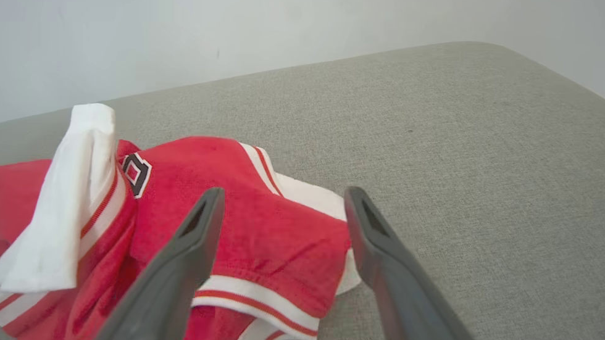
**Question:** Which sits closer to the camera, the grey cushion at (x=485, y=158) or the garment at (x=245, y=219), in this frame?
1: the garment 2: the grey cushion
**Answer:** 1

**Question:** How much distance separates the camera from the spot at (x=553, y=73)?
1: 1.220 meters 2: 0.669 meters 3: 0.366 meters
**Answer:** 3

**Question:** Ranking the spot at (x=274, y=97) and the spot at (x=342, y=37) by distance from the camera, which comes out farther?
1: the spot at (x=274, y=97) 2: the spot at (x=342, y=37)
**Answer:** 2

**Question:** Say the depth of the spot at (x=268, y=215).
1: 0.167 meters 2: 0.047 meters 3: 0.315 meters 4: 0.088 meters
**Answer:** 1

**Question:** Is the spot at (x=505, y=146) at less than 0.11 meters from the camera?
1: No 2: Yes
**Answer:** 1

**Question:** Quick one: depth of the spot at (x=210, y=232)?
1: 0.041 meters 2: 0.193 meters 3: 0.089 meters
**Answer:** 3

